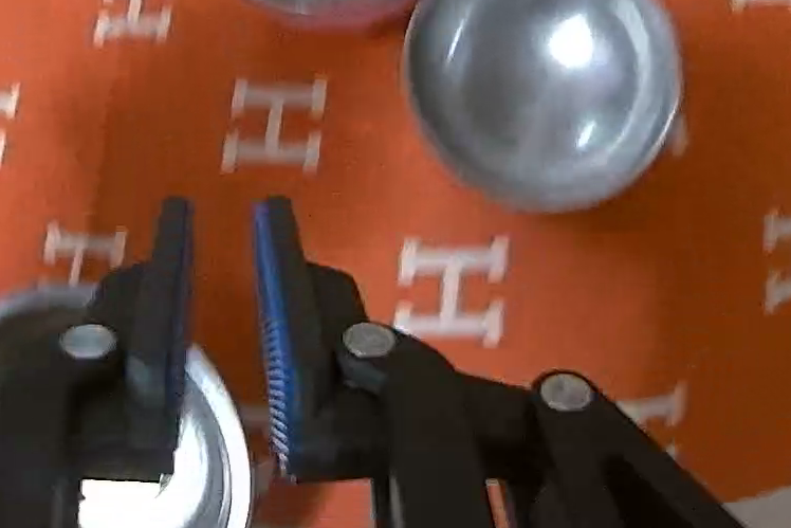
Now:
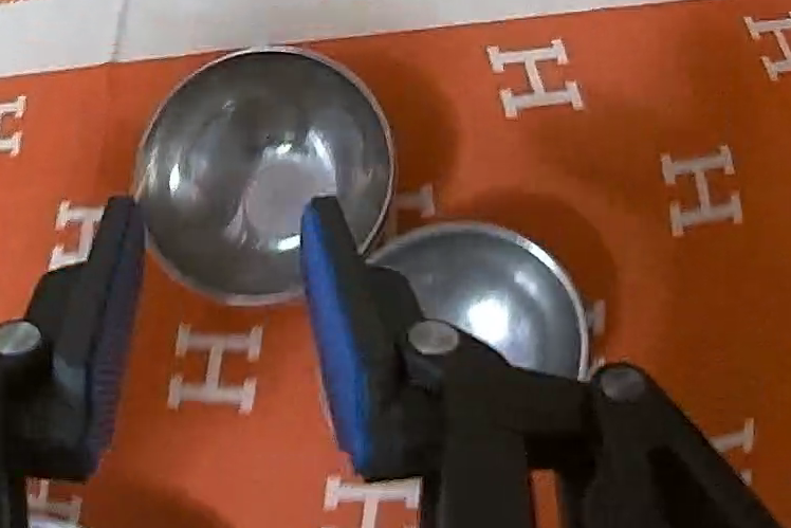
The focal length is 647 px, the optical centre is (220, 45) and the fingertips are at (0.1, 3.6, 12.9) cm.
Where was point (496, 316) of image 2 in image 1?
[580, 36]
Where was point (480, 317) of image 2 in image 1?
[564, 38]
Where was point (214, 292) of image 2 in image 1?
[287, 1]
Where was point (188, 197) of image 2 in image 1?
out of view
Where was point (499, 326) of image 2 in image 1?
[583, 46]
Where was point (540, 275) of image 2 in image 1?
out of view
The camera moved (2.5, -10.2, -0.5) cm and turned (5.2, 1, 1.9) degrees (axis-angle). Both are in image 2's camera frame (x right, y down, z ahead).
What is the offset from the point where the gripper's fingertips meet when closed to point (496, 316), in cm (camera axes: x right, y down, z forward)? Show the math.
Same point in image 1: (580, 36)
Lens distortion: too large to triangulate
Depth by eye ≈ 23.9 cm
Right of the camera ≈ 11.7 cm
Down from the camera ≈ 11.5 cm
From the fingertips = (right, down, depth) − fingertips = (11.7, 11.5, 23.9) − (0.1, 3.6, 12.9) = (11.6, 7.9, 11.0) cm
Would the fingertips close on that exact spot? no
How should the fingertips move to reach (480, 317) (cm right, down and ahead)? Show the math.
Same point in image 1: (564, 38)
Lens distortion: too large to triangulate
Depth by eye ≈ 24.3 cm
Right of the camera ≈ 11.1 cm
Down from the camera ≈ 11.6 cm
From the fingertips = (right, down, depth) − fingertips = (11.1, 11.6, 24.3) − (0.1, 3.6, 12.9) = (11.0, 8.0, 11.4) cm
Would the fingertips close on that exact spot? no
